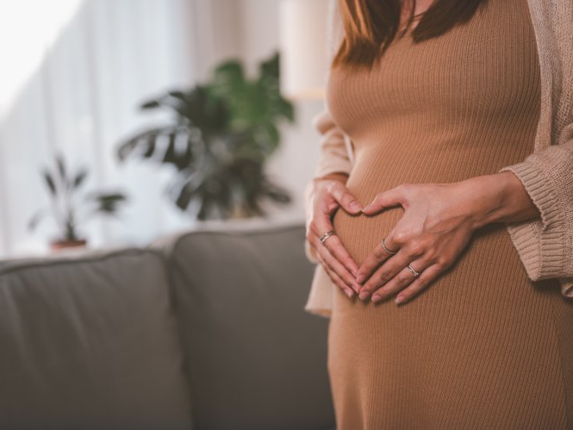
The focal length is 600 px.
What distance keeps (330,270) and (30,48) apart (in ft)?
8.83

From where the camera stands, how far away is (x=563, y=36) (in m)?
0.79

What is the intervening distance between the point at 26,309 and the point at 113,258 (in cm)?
22

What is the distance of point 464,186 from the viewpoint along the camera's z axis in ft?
2.41

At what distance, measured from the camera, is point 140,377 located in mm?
1172

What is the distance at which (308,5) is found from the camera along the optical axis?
2.28 metres

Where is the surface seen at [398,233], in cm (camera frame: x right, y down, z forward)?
(14, 2, 75)

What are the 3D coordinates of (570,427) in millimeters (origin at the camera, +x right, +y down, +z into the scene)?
(339, 254, 720)

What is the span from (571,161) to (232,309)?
781 mm

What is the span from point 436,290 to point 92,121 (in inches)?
111

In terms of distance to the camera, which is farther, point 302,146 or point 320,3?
point 302,146

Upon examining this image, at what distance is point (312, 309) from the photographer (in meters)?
1.01

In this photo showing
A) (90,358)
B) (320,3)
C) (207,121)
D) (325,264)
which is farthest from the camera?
(207,121)

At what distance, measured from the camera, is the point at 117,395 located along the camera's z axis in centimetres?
113

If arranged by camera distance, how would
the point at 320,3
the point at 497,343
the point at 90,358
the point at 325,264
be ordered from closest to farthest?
1. the point at 497,343
2. the point at 325,264
3. the point at 90,358
4. the point at 320,3

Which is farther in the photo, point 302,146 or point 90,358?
point 302,146

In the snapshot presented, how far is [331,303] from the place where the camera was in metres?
0.99

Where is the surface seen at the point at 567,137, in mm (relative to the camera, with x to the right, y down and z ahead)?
(371, -102, 796)

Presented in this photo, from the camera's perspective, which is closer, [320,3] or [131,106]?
[320,3]

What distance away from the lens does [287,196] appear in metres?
3.15

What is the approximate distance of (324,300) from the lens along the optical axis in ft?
3.27

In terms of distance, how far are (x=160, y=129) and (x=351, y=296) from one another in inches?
86.8

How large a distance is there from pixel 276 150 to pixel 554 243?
280 cm
